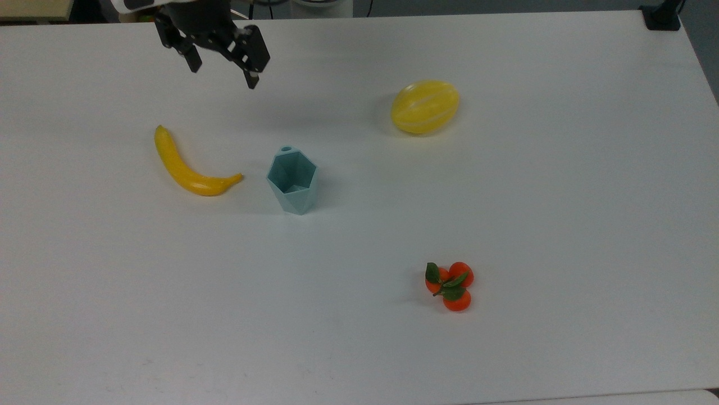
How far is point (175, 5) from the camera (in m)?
0.58
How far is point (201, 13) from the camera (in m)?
0.59
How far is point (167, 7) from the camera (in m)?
0.59
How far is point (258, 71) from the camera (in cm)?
67.4
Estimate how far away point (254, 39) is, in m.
0.64
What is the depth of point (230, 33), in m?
0.64
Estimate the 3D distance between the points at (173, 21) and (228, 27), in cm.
6.5
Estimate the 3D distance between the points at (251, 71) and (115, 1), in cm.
19.5
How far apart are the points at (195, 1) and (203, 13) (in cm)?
1.5
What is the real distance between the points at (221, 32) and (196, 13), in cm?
5.2
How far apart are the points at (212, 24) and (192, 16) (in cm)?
2.6
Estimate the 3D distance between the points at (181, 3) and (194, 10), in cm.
1.6
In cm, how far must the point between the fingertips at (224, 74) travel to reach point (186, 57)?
5.7
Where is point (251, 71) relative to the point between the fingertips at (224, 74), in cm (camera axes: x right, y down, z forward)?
4.8, 0.7, -4.2
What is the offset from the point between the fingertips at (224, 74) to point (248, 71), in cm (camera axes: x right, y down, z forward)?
4.5, 0.8, -4.8
